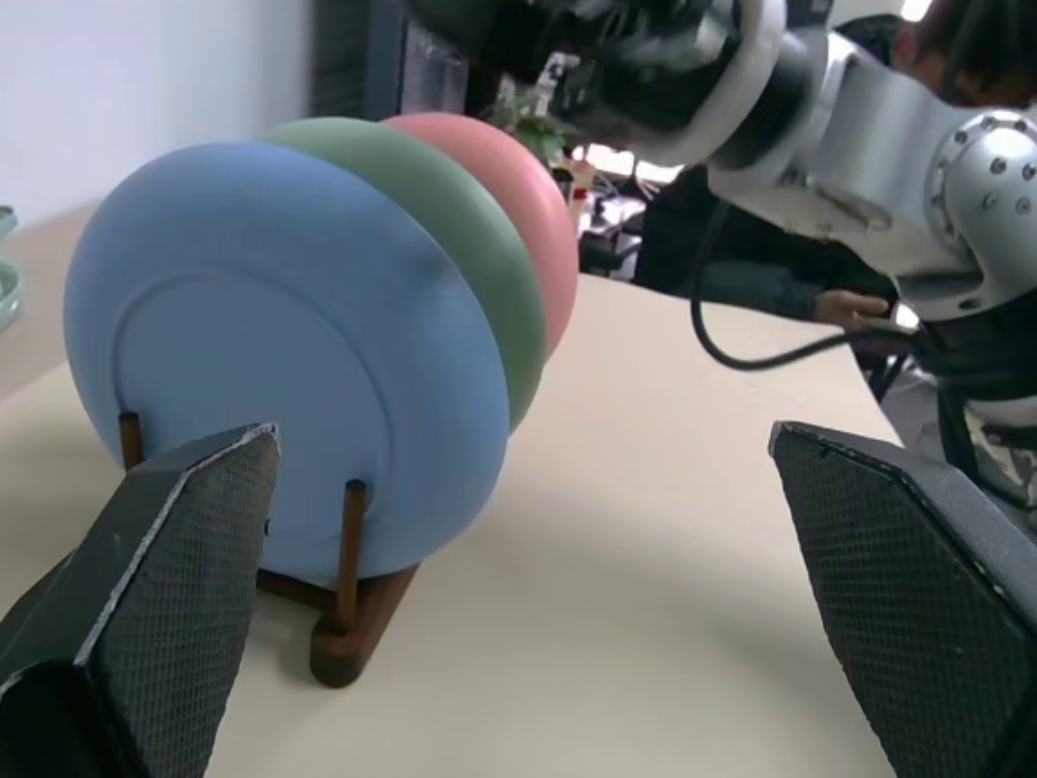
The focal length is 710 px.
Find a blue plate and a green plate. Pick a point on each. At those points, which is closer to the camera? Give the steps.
Blue plate: at (251, 283), depth ≈ 22.9 cm
Green plate: at (443, 197), depth ≈ 27.5 cm
Compare the depths: 22.9 < 27.5
Answer: blue plate
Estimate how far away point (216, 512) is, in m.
0.080
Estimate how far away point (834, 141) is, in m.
0.241
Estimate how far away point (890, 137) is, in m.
0.243
